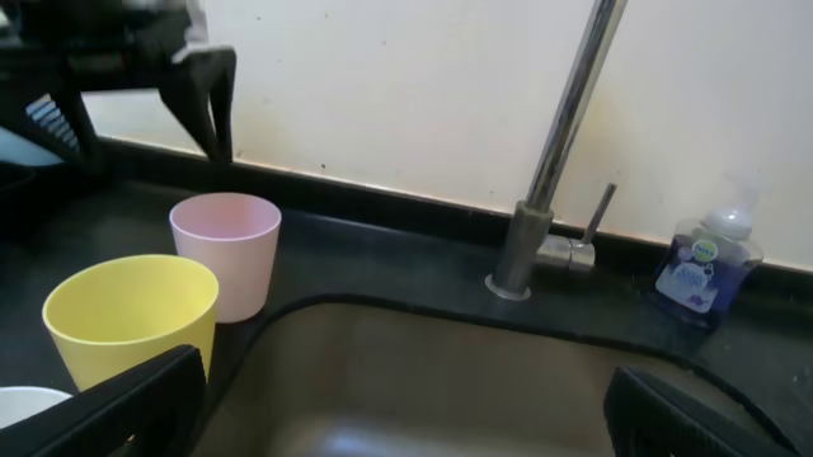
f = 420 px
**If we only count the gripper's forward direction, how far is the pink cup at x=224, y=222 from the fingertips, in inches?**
around 8.7 in

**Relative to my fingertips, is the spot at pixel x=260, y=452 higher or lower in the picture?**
lower

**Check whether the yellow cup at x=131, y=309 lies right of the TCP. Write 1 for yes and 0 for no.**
0

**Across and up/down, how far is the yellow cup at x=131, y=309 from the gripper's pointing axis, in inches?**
left 6.7 in; down 3.4 in

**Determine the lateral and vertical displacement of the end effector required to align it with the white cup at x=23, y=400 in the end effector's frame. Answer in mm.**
left 218 mm; down 121 mm

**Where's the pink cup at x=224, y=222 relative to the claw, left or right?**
left

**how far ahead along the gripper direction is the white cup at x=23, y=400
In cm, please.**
around 8.4 cm

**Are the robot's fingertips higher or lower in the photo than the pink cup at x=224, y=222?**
lower

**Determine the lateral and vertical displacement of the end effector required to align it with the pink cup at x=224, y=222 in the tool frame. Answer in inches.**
left 5.9 in; down 3.1 in

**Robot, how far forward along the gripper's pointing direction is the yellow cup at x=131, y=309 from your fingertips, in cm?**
around 12.4 cm

